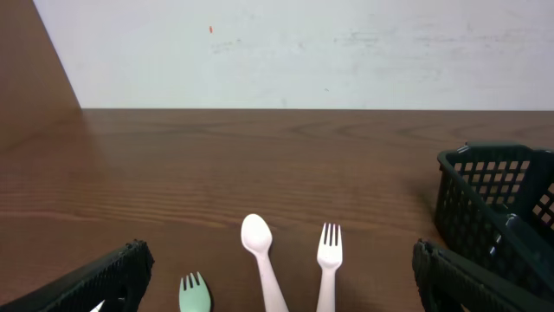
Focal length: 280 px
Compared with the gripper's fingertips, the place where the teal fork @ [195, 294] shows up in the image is lower.
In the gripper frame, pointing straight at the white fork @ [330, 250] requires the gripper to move down.
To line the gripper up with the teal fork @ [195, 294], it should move 0.07 meters left and 0.15 meters down.
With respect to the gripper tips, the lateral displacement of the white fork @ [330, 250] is 0.05 meters right.
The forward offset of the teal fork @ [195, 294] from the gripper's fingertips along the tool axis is 0.10 meters.
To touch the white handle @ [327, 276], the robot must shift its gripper 0.05 meters right, 0.15 meters down and 0.12 meters forward.
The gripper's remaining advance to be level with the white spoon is 0.17 meters.
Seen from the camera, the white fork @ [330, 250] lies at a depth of 0.29 meters.
